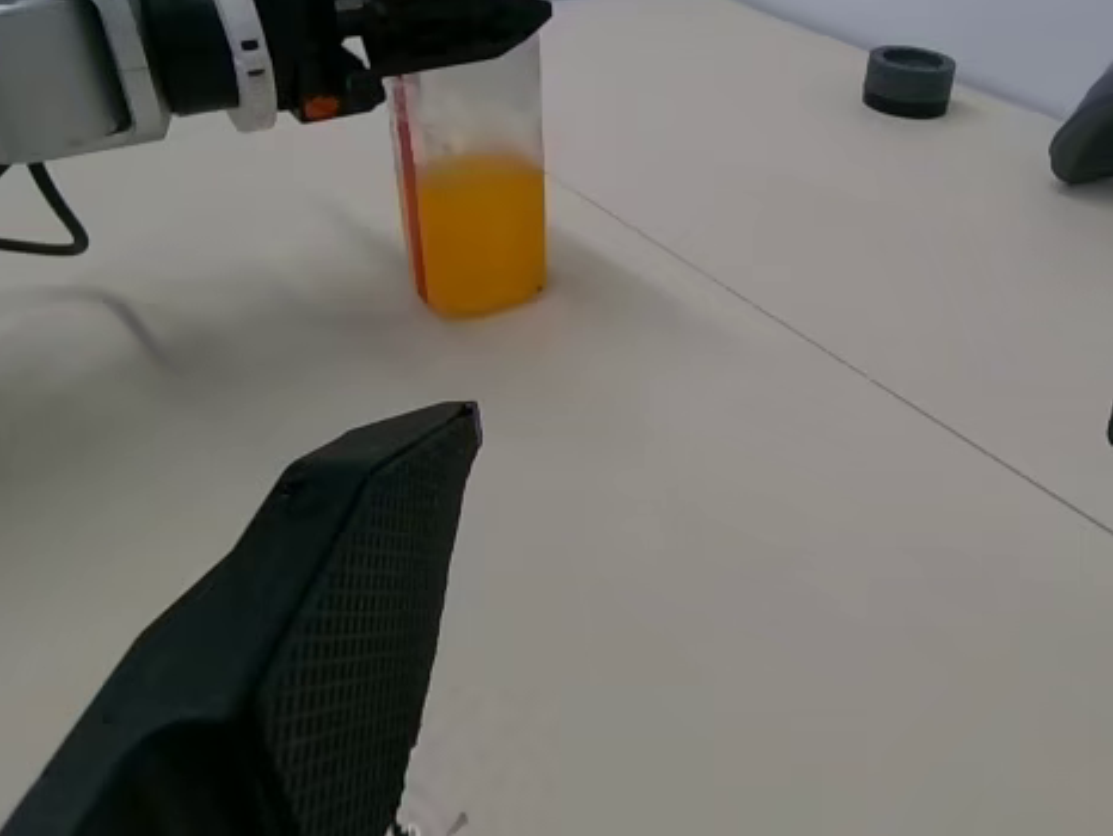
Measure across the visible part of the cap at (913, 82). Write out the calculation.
Actual size ≈ 5.9 cm
Edge pixels: (868, 76), (951, 88)
Size in pixels = √((951 − 868)² + (88 − 76)²) = 84 px
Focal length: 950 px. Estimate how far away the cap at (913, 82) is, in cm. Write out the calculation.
Distance from the camera = focal length × actual size / size in pixels = 950 × 5.9 / 84 = 66.7 cm
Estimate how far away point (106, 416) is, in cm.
32.9
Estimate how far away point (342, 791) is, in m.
0.066
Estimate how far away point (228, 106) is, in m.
0.313
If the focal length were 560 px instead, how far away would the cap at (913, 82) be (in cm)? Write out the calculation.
Distance from the camera = focal length × actual size / size in pixels = 560 × 5.9 / 84 = 39.3 cm
